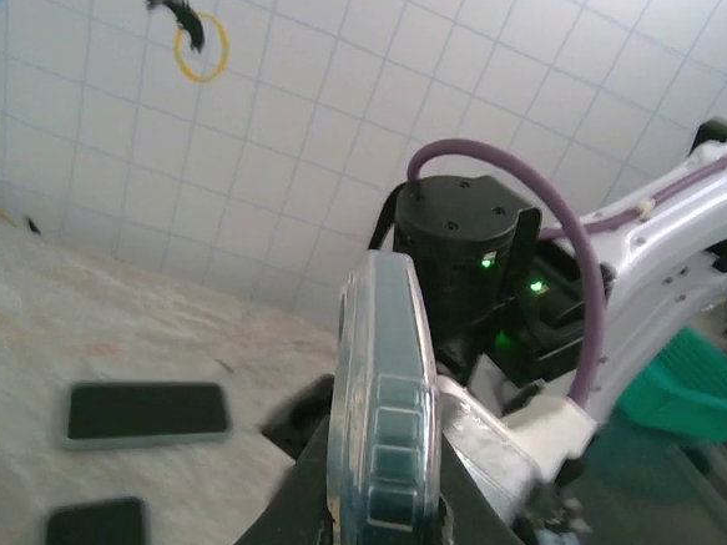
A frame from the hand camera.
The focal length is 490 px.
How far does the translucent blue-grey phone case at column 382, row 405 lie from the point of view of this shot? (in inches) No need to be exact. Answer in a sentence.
The translucent blue-grey phone case at column 382, row 405 has a depth from the camera of 3 in.
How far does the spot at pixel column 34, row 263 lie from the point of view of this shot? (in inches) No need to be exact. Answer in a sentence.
The spot at pixel column 34, row 263 has a depth from the camera of 24 in.
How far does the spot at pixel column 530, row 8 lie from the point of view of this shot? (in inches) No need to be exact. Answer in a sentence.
The spot at pixel column 530, row 8 has a depth from the camera of 24 in.
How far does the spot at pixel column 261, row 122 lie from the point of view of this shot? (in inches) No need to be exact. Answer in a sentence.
The spot at pixel column 261, row 122 has a depth from the camera of 26 in.
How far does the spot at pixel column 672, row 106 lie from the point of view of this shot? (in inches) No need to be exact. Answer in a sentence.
The spot at pixel column 672, row 106 has a depth from the camera of 26 in.
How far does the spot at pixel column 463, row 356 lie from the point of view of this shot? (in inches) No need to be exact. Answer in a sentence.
The spot at pixel column 463, row 356 has a depth from the camera of 10 in.
